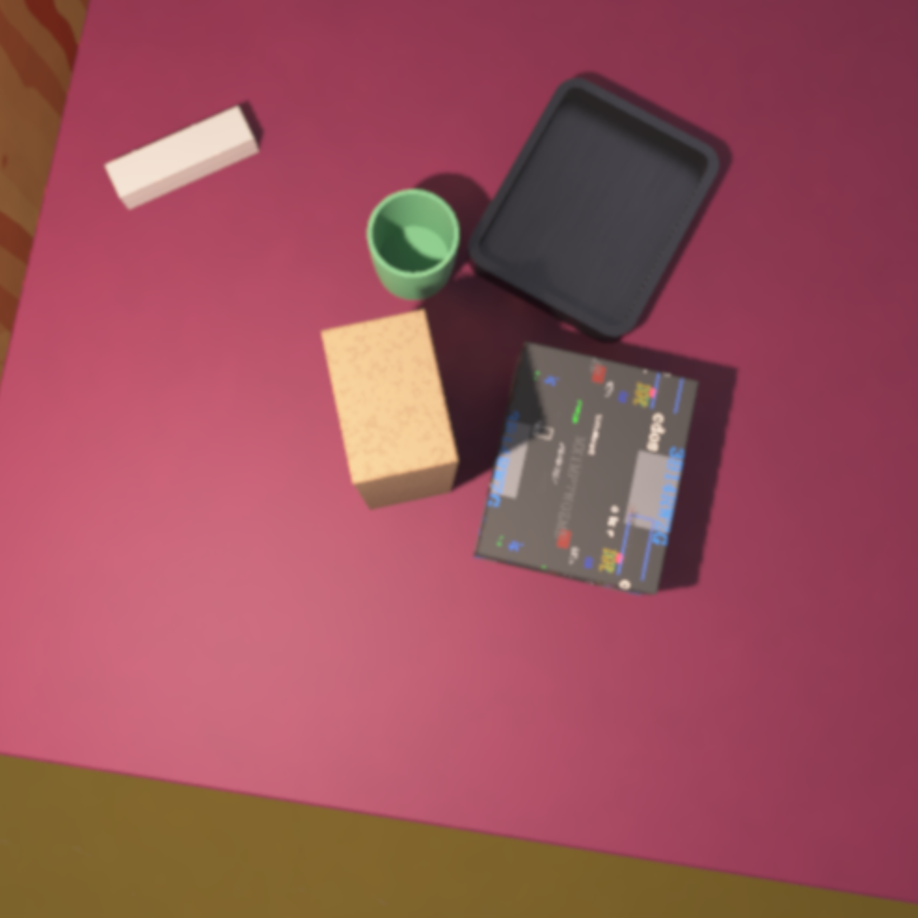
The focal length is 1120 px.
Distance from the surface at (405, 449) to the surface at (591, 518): 15.8 centimeters
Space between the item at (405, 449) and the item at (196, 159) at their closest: 17.5 centimeters
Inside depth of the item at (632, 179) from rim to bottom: 1.7 centimeters
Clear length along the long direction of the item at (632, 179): 13.4 centimeters
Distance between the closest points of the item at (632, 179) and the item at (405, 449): 7.7 centimeters
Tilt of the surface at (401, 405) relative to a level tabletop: 0°
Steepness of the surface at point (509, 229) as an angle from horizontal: 0°
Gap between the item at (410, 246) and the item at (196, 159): 10.4 centimeters
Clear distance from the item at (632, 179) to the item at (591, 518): 2.6 centimeters
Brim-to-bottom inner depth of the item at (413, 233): 5.6 centimeters
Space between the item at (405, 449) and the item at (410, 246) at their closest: 4.9 centimeters
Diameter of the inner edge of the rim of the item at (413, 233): 5.1 centimeters
